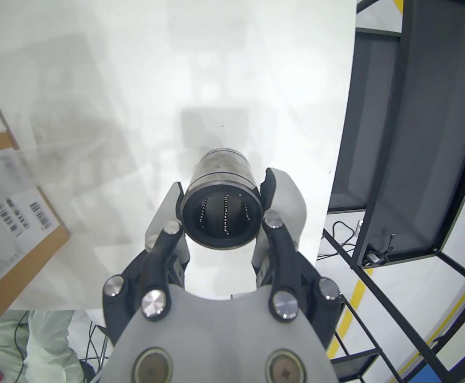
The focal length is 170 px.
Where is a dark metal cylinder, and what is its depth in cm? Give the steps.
Pixel: (222, 209)
Endpoints: (180, 209), (257, 190)
Span in the image = √((257 − 180)² + (209 − 190)²) = 79 px
Real span ≈ 4.5 cm
Depth = focal length × real span / span in the image = 170 × 4.5 / 79 = 9.7 cm
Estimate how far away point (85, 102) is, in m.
0.160
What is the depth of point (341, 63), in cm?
16.4
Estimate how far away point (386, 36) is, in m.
0.626
